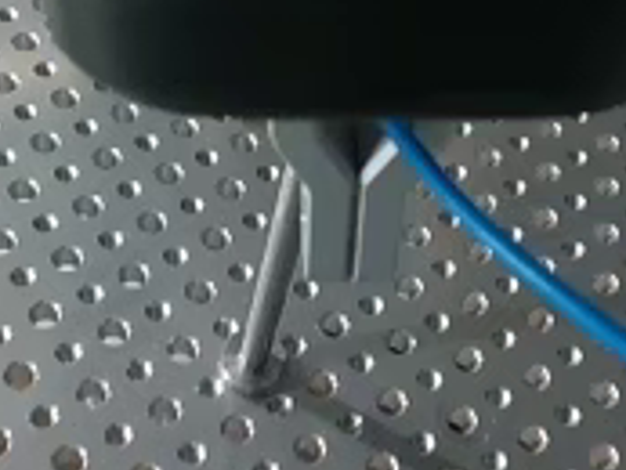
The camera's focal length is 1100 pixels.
Taking the point at (37, 236) as the reference, how far behind it is the point at (490, 135) in depth? A rough figure will do.
=> ~5 cm
depth of the point at (472, 334)
A rough figure will do.
=> ~33 cm
Report the point-to-point distance between the point at (171, 359) and the upright post at (269, 276). A rough figure will do.
=> ~5 cm
Determine the distance from the point at (150, 168) to the point at (573, 330). A rough figure will do.
=> ~14 cm
Looking at this photo, what's the depth of the upright post at (269, 276)? A rough figure will do.
=> ~27 cm
